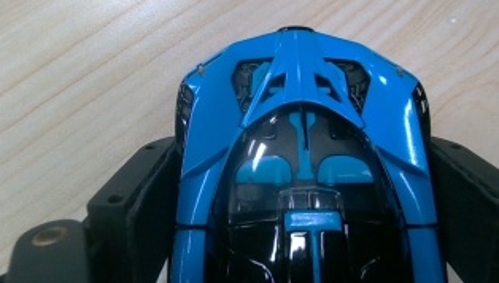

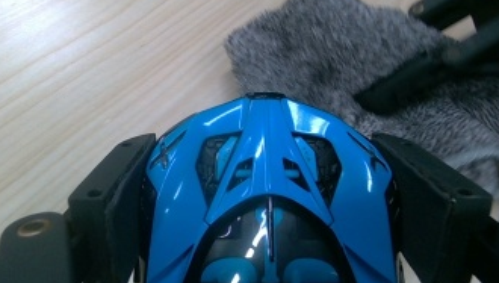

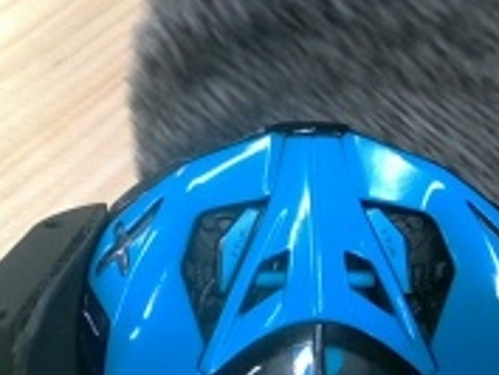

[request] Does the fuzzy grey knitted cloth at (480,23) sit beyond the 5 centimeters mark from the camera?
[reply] Yes.
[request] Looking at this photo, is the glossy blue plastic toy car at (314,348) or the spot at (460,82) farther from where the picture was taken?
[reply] spot at (460,82)
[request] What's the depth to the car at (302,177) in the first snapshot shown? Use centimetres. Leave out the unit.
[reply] 7.7
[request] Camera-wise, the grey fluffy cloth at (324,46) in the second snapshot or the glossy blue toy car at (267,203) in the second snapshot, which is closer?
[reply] glossy blue toy car
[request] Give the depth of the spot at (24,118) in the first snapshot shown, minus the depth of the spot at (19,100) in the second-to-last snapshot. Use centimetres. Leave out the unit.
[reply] -4.6
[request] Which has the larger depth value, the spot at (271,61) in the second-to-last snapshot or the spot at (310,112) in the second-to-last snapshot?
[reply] spot at (271,61) in the second-to-last snapshot
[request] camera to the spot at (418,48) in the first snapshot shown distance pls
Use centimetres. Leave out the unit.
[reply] 12.6
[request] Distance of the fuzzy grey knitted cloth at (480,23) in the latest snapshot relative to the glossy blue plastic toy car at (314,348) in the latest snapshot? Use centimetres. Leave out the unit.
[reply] 7.4
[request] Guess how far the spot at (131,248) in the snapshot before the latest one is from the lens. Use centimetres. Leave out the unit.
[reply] 7.3
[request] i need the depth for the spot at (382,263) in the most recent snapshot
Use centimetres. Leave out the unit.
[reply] 7.5
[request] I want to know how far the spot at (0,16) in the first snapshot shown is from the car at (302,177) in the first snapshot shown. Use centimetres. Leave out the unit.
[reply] 13.7
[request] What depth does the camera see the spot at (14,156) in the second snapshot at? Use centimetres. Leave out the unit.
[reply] 15.3
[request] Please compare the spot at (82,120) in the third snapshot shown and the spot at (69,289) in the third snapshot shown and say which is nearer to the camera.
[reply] spot at (69,289) in the third snapshot shown
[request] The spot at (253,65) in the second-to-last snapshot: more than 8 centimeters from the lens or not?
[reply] Yes.
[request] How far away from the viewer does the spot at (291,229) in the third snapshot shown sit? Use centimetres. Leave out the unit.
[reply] 7.7
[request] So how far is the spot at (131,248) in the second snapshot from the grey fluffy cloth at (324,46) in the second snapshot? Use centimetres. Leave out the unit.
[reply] 13.7
